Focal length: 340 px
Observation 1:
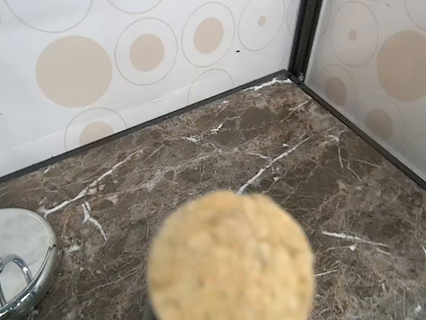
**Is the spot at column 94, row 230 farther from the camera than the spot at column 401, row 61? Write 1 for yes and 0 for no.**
0

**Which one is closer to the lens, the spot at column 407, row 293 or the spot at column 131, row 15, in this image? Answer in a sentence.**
The spot at column 407, row 293 is in front.

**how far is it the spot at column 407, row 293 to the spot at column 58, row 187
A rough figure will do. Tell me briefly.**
About 0.47 m.

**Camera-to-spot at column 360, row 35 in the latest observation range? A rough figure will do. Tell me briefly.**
Roughly 0.59 m.

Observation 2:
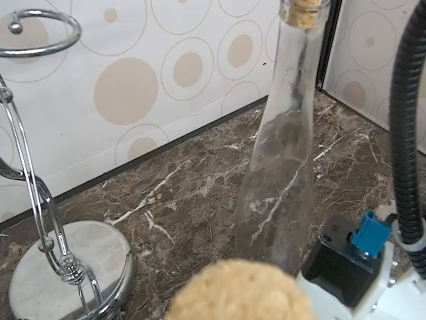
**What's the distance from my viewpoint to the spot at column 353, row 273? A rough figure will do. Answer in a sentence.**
The camera is 0.16 m from the spot at column 353, row 273.

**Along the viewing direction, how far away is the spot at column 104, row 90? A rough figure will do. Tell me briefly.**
Approximately 0.52 m.

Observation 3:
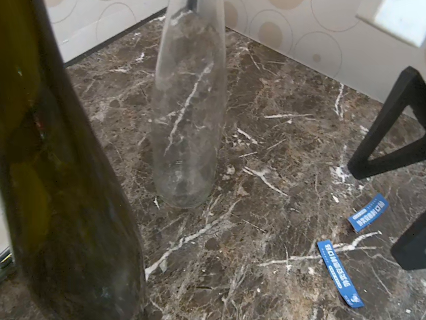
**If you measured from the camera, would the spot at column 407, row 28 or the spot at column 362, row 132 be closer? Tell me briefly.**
Closer: the spot at column 407, row 28

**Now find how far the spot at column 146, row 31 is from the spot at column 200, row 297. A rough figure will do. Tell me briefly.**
Best guess: 0.49 m.

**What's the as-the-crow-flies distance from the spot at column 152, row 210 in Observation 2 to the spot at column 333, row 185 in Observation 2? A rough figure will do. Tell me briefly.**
Around 0.28 m.

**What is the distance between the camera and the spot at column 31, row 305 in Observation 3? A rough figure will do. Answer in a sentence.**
I'd say 0.33 m.

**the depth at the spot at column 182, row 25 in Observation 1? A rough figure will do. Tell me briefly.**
Close to 0.55 m.

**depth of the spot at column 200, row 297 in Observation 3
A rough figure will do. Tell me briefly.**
0.35 m from the camera.

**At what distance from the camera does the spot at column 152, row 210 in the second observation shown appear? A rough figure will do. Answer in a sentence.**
The camera is 0.50 m from the spot at column 152, row 210 in the second observation shown.

